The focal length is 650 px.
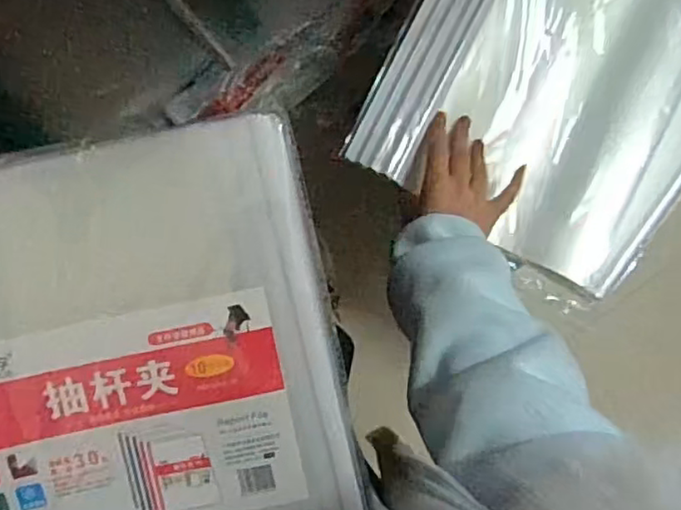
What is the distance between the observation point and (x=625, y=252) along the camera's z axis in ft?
2.080

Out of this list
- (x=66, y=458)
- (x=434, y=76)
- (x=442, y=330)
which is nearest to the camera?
(x=66, y=458)

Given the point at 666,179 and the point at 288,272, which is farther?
the point at 666,179

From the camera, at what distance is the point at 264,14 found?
2.220 ft

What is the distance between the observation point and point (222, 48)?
2.097 feet

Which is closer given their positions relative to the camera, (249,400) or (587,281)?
(249,400)

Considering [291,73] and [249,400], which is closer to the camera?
[249,400]

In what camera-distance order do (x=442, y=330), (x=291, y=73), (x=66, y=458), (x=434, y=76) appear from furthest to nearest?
(x=291, y=73)
(x=434, y=76)
(x=442, y=330)
(x=66, y=458)

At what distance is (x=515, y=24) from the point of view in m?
0.630

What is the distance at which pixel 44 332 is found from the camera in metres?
0.346

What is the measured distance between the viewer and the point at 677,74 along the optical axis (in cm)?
66.0

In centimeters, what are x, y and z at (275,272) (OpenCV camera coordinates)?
(-3.5, 1.0, 35.2)

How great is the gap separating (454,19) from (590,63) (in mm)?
143

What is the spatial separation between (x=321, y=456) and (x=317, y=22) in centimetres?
49.3

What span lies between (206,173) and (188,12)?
341 mm

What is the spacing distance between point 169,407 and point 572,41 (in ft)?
1.679

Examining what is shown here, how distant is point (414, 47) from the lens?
0.611 m

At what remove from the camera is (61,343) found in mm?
348

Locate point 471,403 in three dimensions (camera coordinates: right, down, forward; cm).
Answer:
(8.4, 9.5, 40.9)

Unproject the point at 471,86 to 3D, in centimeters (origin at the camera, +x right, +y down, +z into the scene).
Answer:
(11.9, -15.2, 61.7)

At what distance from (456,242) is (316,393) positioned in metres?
0.217

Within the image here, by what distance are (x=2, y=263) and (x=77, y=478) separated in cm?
12.5

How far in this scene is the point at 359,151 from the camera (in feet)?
1.937
